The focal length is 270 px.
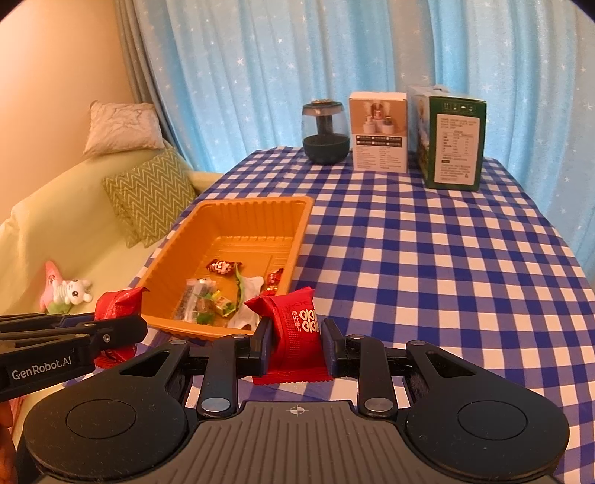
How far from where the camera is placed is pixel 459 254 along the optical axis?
38.3 centimetres

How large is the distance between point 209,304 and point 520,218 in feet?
1.901

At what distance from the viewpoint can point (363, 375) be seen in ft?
0.232

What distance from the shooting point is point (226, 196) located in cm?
63.5

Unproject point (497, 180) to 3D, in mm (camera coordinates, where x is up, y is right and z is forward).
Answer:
(189, 494, 537)

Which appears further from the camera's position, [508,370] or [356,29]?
[356,29]

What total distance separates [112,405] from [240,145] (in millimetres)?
1359

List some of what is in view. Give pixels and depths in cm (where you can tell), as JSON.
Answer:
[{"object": "white box", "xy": [379, 131], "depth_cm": 57.6}, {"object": "green box", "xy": [453, 138], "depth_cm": 45.6}, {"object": "blue-and-white checked tablecloth", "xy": [427, 261], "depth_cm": 38.5}, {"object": "small plush toy", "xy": [65, 292], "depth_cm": 86.6}, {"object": "dark glass jar", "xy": [325, 131]}]

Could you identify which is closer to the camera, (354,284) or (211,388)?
(211,388)

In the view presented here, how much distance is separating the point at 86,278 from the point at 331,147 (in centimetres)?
120.5

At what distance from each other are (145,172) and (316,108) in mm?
921

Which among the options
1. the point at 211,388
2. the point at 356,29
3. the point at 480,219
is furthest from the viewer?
the point at 356,29

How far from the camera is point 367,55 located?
0.729 m

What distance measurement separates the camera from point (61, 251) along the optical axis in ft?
3.159

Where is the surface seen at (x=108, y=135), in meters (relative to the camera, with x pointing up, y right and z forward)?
(0.608, -0.935, 1.053)

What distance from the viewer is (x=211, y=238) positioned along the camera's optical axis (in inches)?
19.50

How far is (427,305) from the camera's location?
328 mm

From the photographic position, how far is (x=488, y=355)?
252 mm
